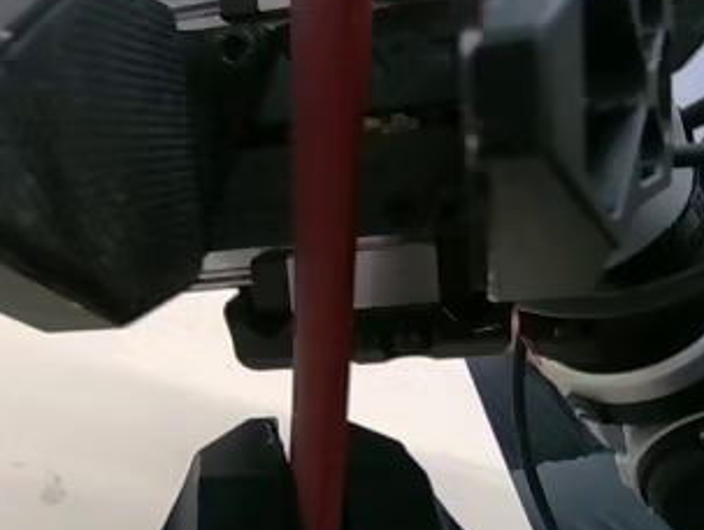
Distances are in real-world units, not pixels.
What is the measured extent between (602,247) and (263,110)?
0.185ft

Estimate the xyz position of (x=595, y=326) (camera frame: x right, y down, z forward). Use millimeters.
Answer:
(69, 18, 277)

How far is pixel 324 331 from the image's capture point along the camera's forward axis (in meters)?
0.065

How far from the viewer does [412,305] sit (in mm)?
128

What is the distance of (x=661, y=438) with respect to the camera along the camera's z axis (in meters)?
0.304

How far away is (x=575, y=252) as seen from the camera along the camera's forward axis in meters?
0.080

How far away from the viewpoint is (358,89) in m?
0.063

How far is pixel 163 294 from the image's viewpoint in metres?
0.100

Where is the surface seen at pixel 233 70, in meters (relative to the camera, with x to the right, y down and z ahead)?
(-0.016, -0.025, 0.120)

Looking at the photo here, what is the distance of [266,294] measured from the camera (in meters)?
0.133

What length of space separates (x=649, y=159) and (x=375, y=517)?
0.229 ft

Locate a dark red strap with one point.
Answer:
[328, 149]

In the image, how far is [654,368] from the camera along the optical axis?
0.285m
